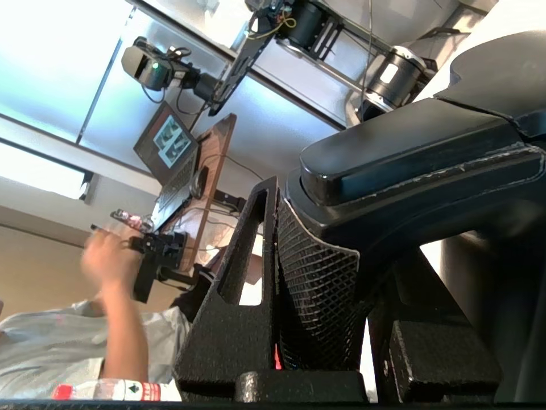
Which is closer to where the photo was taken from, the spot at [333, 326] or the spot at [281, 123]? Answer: The spot at [333, 326] is closest.
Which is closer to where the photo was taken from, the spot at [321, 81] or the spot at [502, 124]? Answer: The spot at [502, 124] is closest.
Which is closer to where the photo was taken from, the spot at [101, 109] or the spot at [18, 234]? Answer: The spot at [101, 109] is closest.
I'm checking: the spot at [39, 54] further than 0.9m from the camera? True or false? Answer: true
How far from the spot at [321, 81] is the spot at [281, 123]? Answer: Approximately 0.25m.
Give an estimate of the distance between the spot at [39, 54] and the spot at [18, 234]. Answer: approx 1.72m
